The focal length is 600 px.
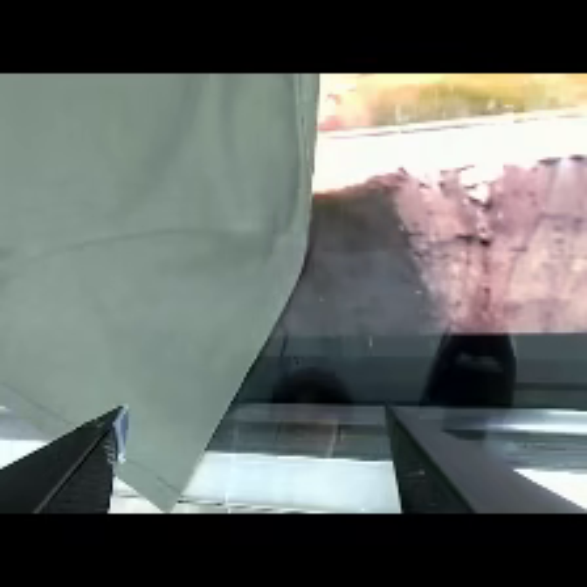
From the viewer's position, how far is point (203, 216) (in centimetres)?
32.5

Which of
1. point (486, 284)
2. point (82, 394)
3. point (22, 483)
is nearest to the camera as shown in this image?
point (22, 483)

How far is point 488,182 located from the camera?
274mm

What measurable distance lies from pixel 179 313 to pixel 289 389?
0.079m

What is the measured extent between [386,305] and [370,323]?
1.4 cm

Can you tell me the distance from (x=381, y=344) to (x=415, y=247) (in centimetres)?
5.7

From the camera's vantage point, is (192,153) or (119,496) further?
(119,496)

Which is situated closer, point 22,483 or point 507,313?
point 22,483

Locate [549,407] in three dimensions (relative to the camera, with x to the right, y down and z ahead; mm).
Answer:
(151, 42, 309)

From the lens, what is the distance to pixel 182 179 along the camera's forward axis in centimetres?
31.9

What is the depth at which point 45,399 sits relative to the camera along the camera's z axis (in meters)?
0.429

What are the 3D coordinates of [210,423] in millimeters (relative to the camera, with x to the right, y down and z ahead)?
(-28, 62, 385)

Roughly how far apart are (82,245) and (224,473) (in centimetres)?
17.2

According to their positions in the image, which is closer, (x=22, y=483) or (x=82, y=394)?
(x=22, y=483)

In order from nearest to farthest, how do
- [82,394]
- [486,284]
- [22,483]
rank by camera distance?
[22,483], [486,284], [82,394]

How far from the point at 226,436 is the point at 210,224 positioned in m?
0.141

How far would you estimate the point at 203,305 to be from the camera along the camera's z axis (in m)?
0.349

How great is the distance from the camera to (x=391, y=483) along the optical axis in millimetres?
352

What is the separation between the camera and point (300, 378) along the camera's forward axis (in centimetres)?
35.1

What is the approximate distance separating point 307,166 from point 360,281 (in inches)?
2.57

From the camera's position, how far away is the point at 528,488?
0.135m

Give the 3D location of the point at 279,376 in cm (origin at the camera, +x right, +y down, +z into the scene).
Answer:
(1.4, 3.0, 35.6)

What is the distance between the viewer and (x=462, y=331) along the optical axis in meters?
0.307
